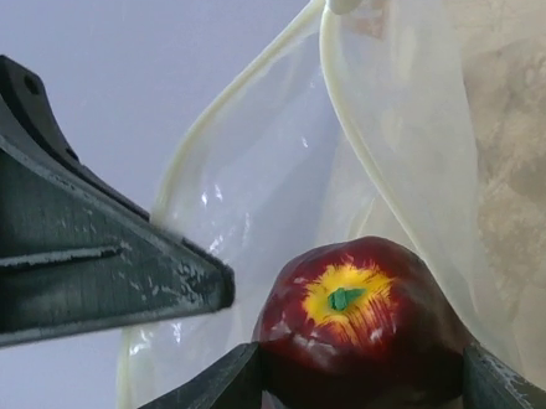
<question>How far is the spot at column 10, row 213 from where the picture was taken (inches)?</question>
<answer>7 inches</answer>
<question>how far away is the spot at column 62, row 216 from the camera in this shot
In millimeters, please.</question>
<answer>179 millimeters</answer>
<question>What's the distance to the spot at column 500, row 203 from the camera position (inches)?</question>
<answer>11 inches</answer>
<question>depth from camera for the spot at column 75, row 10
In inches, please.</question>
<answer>20 inches</answer>
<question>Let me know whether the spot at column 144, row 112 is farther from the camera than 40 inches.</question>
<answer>no</answer>
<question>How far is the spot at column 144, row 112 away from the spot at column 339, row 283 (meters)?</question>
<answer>0.42 meters</answer>
